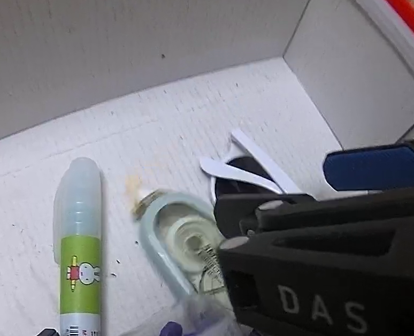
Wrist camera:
Prompt: Let me check the distance from the white box at pixel [52, 44] to pixel [232, 11]. [cm] Number only.
Response: 10.1

Prompt: What depth would a depth sensor at the camera report for the white box at pixel [52, 44], in cm? Number only.
Response: 17.6

Prompt: Which would the camera see as farther away: pixel [305, 14] or pixel [92, 322]?
Response: pixel [305, 14]

Prompt: Please compute the straight-line distance between pixel [305, 14] and pixel [338, 79]. [cm] Number only.
Response: 4.8

Prompt: ok so pixel [139, 280] and pixel [338, 79], which one is further away from the camera in this shot
Response: pixel [338, 79]

Prompt: Is pixel [117, 206] less than 38 centimetres out from the lens? Answer yes or no.
Response: Yes.

Prompt: If I drew a straight line from pixel [117, 206] to pixel [92, 322], how long would it be, in cm? Number only.
Response: 6.4

